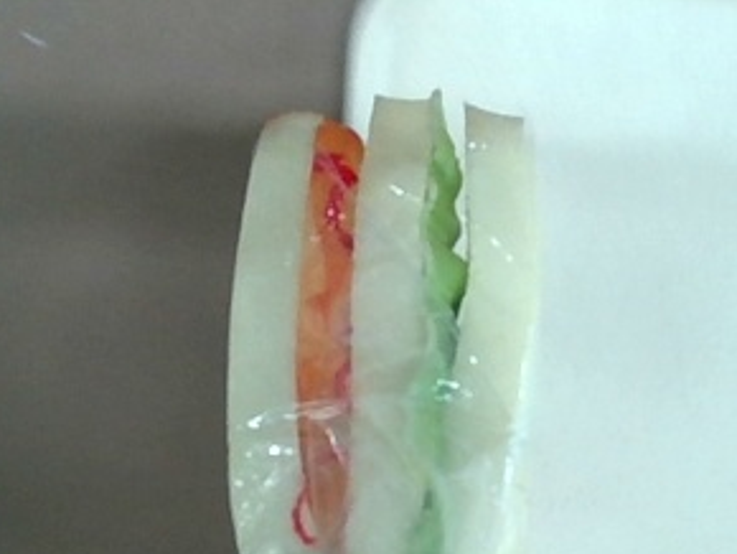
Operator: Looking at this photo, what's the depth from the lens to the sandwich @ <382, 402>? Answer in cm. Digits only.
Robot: 13.3
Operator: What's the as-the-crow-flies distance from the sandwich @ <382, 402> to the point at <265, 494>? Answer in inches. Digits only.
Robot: 0.8
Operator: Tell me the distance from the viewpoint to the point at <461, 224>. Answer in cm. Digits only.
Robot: 15.3
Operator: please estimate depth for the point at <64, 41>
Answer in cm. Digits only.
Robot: 27.1
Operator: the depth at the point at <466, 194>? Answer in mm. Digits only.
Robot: 153
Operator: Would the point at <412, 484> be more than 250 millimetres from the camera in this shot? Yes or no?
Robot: no
